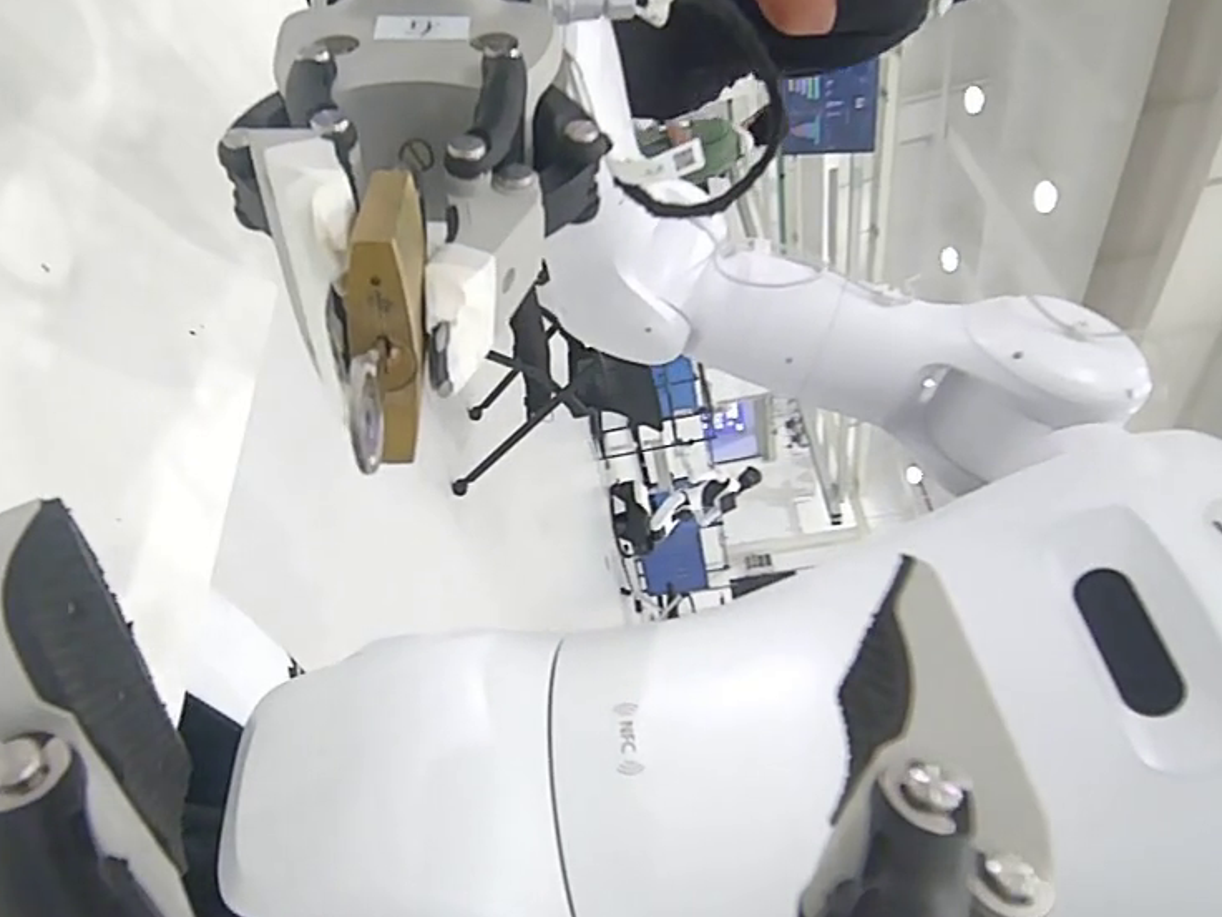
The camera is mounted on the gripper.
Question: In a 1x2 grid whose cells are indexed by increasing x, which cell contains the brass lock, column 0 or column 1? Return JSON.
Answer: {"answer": "column 0"}

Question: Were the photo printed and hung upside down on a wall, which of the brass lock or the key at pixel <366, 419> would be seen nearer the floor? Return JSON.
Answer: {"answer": "the brass lock"}

